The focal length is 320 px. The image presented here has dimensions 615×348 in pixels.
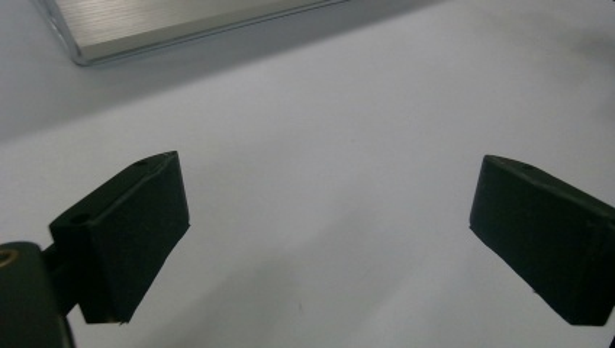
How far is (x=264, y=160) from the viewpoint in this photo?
0.180m

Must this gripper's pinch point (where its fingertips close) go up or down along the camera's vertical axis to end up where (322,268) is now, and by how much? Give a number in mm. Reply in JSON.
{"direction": "down", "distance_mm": 42}

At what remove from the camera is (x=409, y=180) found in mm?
188

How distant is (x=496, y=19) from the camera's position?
35.7 cm

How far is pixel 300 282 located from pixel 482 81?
0.782ft

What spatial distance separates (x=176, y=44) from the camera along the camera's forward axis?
232mm

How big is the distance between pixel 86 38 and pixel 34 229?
130 mm

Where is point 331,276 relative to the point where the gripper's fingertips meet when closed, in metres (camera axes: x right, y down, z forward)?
(0.001, 0.045, 0.034)

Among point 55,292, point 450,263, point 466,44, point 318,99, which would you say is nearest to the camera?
point 55,292

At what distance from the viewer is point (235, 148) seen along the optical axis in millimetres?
182

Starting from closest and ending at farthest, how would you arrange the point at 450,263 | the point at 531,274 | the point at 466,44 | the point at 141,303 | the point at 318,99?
the point at 531,274
the point at 141,303
the point at 450,263
the point at 318,99
the point at 466,44

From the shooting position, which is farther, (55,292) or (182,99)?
(182,99)

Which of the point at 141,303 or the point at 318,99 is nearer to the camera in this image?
the point at 141,303

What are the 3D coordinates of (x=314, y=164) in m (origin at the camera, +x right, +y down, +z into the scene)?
(0.004, -0.006, 0.184)

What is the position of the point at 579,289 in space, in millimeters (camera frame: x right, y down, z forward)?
(57, 24, 66)

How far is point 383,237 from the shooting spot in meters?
0.163

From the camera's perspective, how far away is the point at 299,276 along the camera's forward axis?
0.470ft

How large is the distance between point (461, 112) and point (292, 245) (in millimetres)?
173

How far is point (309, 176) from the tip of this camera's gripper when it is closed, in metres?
0.067

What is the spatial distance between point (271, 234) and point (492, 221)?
9.6 centimetres

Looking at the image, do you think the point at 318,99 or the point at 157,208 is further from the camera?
the point at 318,99

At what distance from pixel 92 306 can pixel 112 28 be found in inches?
8.27

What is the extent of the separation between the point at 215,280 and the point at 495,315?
130 millimetres

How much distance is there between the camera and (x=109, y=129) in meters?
0.176

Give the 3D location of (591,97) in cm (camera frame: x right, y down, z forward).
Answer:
(25.7, -6.9, 28.3)

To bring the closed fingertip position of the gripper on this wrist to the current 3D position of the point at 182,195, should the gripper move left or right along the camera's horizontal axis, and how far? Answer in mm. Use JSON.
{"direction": "left", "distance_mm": 47}

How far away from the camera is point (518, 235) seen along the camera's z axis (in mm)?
80
